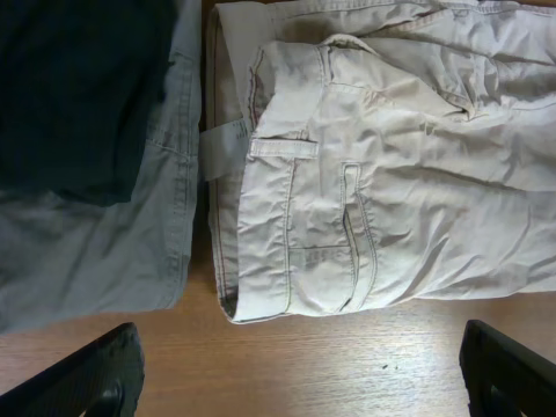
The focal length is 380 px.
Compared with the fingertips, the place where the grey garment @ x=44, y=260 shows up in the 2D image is higher.
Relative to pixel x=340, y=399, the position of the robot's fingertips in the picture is higher.
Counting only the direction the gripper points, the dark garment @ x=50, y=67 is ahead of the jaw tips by 12.8 cm.
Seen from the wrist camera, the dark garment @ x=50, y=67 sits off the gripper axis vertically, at 5.4 cm up.
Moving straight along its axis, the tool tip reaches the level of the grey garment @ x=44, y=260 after 11.3 cm.
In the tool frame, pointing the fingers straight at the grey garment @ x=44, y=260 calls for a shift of 15.2 cm left and 5.1 cm down.
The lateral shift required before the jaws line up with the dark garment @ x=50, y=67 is 12.7 cm left.
